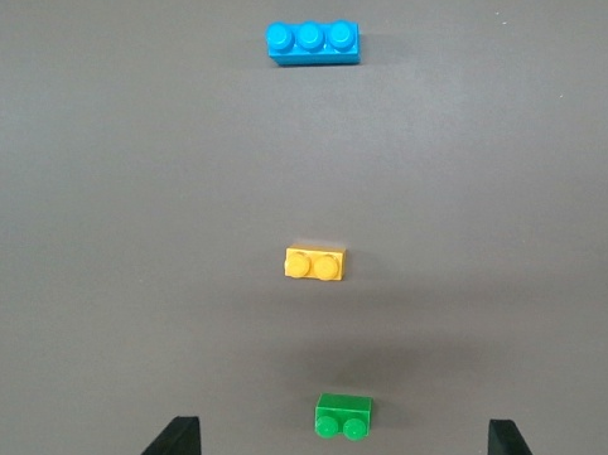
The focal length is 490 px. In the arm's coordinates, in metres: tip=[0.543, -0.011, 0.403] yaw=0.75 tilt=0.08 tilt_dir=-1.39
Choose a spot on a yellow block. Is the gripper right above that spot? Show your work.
Yellow block: pixel (307, 260)
Going straight down, the gripper lands at: (384, 244)
Offset right in the picture ≈ -0.082 m
Offset up in the picture ≈ -0.009 m
Picture right, in the arm's axes = (cos(yaw), sin(yaw)) = (cos(0.75), sin(0.75)) = (0.732, 0.682)
Picture up, in the arm's axes = (-sin(yaw), cos(yaw)) = (-0.682, 0.732)
Move = offset right × picture right + offset up × picture up = -0.082 × (0.732, 0.682) + (-0.009) × (-0.682, 0.732) = (-0.054, -0.063) m
Goal = tip + move = (0.543, -0.011) + (-0.054, -0.063) = (0.489, -0.074) m
Length of the move = √((-0.054)² + (-0.063)²) = 0.083 m
Lined up (within 0.02 m)? 0.083 ≥ 0.02, so no
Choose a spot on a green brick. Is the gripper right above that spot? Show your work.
Green brick: pixel (343, 414)
Going straight down, the gripper lands at: (384, 244)
Offset right in the picture ≈ -0.049 m
Offset up in the picture ≈ -0.191 m
Picture right, in the arm's axes = (cos(yaw), sin(yaw)) = (cos(0.75), sin(0.75)) = (0.732, 0.682)
Picture up, in the arm's axes = (-sin(yaw), cos(yaw)) = (-0.682, 0.732)
Move = offset right × picture right + offset up × picture up = -0.049 × (0.732, 0.682) + (-0.191) × (-0.682, 0.732) = (0.094, -0.173) m
Goal = tip + move = (0.543, -0.011) + (0.094, -0.173) = (0.637, -0.184) m
Length of the move = √(0.094² + (-0.173)²) = 0.197 m
Lined up (within 0.02 m)? 0.197 ≥ 0.02, so no
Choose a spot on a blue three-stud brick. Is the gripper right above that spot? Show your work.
Blue three-stud brick: pixel (304, 44)
Going straight down, the gripper lands at: (384, 244)
Offset right in the picture ≈ -0.077 m
Offset up in the picture ≈ 0.215 m
Picture right, in the arm's axes = (cos(yaw), sin(yaw)) = (cos(0.75), sin(0.75)) = (0.732, 0.682)
Picture up, in the arm's axes = (-sin(yaw), cos(yaw)) = (-0.682, 0.732)
Move = offset right × picture right + offset up × picture up = -0.077 × (0.732, 0.682) + 0.215 × (-0.682, 0.732) = (-0.203, 0.105) m
Goal = tip + move = (0.543, -0.011) + (-0.203, 0.105) = (0.340, 0.094) m
Length of the move = √((-0.203)² + 0.105²) = 0.229 m
Lined up (within 0.02 m)? 0.229 ≥ 0.02, so no
